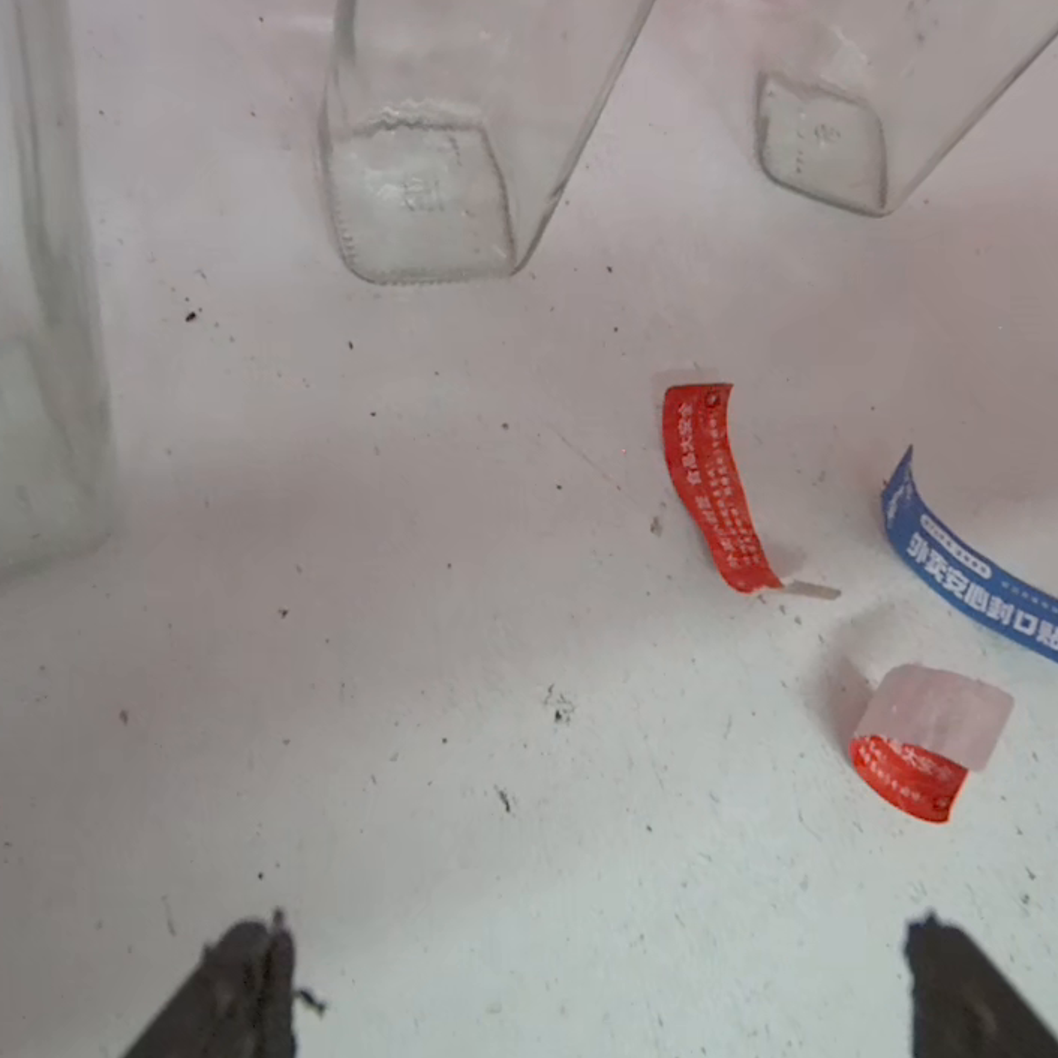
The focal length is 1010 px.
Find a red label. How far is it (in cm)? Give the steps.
Pixel: (693, 415)
Endpoints: (688, 385), (741, 592)
Apparent size = sqrt((741 - 688)^2 + (592 - 385)^2) = 214 px
Real size: about 5.5 cm
Distance = focal length * real size / apparent size = 1010 * 5.5 / 214 = 26.0 cm
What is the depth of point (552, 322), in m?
0.282
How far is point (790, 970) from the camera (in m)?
0.227
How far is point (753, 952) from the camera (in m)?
0.226
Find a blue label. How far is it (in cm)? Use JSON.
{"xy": [973, 585], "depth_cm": 29.1}
